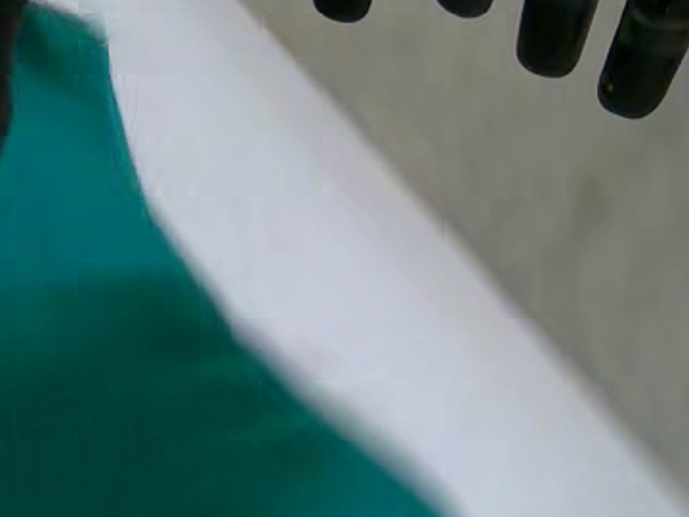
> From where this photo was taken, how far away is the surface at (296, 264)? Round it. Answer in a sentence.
The depth of the surface at (296, 264) is 41 cm.
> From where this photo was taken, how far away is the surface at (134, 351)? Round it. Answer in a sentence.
The depth of the surface at (134, 351) is 26 cm.
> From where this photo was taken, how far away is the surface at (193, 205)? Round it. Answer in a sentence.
The depth of the surface at (193, 205) is 37 cm.
